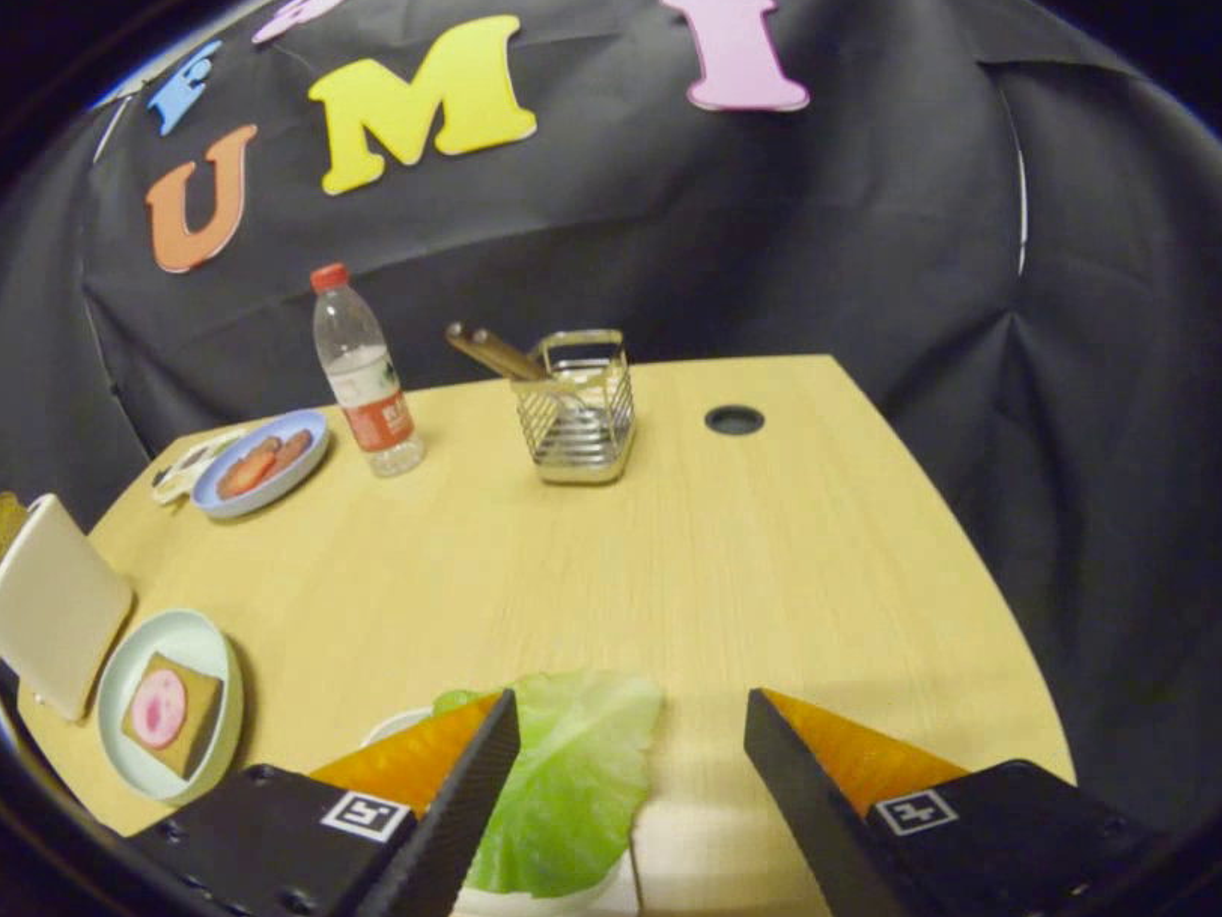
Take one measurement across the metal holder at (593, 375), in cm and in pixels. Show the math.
Physical span ≈ 9.0 cm
Edges: (519, 416), (632, 400)
Apparent span = sqrt((632 - 519)^2 + (416 - 400)^2) = 114 px
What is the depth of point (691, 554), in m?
0.31
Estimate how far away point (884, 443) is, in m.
0.39
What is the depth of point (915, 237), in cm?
54.3
